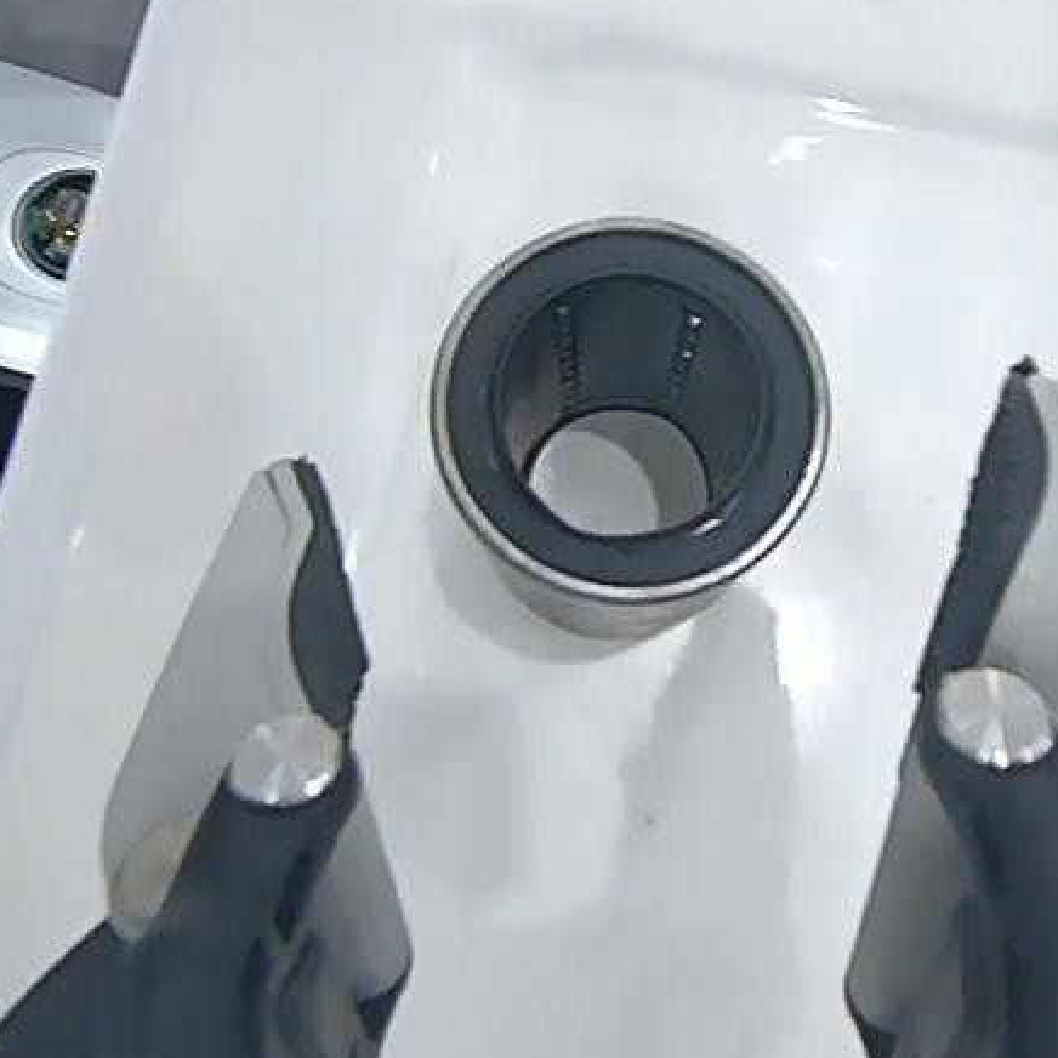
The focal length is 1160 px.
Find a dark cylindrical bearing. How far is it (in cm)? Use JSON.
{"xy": [656, 336], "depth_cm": 17.0}
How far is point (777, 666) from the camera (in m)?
0.21
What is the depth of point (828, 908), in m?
0.21
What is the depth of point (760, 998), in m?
0.20
